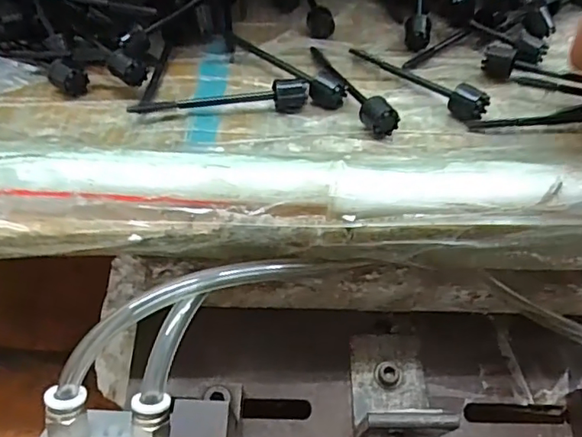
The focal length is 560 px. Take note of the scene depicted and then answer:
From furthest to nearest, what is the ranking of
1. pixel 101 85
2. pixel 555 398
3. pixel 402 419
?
pixel 101 85
pixel 555 398
pixel 402 419

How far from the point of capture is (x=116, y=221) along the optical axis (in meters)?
0.222

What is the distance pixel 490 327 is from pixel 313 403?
98mm

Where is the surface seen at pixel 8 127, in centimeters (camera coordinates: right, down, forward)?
(-13.6, -4.4, 26.7)

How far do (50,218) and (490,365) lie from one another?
214 millimetres

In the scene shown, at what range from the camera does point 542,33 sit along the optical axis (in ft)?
1.107

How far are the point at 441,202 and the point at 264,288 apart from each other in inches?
4.85

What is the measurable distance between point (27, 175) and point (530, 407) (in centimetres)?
24.9

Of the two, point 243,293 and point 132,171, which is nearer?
point 132,171

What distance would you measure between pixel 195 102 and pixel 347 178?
105 mm

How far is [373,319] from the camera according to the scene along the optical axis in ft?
0.934

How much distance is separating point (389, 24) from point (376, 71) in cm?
5.2

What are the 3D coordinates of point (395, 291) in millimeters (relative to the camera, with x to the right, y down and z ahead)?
(58, 40, 308)

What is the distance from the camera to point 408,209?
0.220m

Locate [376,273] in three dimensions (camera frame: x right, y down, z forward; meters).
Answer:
(0.048, 0.031, 0.311)

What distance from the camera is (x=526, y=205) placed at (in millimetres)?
222

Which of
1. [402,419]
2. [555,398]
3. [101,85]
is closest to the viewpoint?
[402,419]

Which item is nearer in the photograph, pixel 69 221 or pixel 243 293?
pixel 69 221

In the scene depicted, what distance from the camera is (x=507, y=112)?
0.287 metres

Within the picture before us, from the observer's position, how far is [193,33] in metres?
0.323

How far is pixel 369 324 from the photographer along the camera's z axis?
28.3cm

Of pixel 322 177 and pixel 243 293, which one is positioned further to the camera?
pixel 243 293

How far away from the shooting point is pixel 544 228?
8.82 inches
